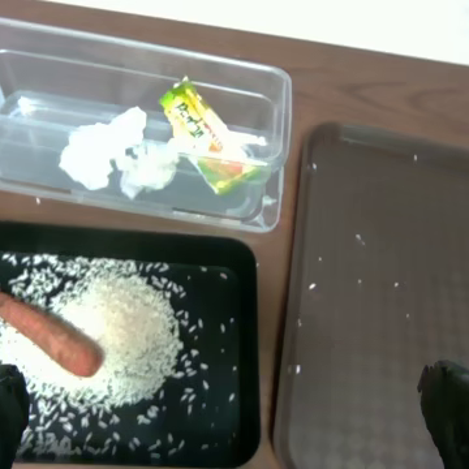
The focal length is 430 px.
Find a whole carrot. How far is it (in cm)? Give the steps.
Position in the image: (43, 331)
Endpoints: (32, 341), (52, 314)
Apparent span = √((52 - 32)² + (341 - 314)²) = 34 px
Real span ≈ 2.7 cm
Distance = focal length × real span / apparent span = 430 × 2.7 / 34 = 34.1 cm
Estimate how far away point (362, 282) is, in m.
0.424
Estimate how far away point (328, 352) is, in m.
0.381
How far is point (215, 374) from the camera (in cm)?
35.9
